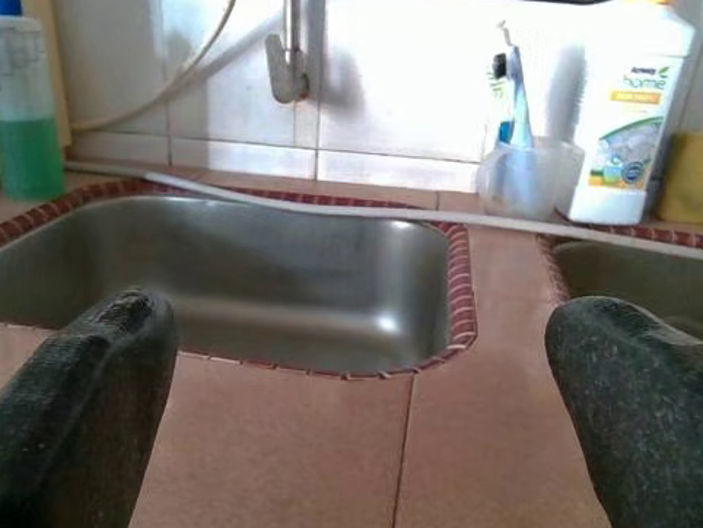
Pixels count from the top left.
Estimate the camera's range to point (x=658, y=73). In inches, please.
21.2
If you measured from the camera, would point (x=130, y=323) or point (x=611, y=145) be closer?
point (x=130, y=323)
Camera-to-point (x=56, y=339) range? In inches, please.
2.8
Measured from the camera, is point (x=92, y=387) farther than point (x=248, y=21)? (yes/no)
No.
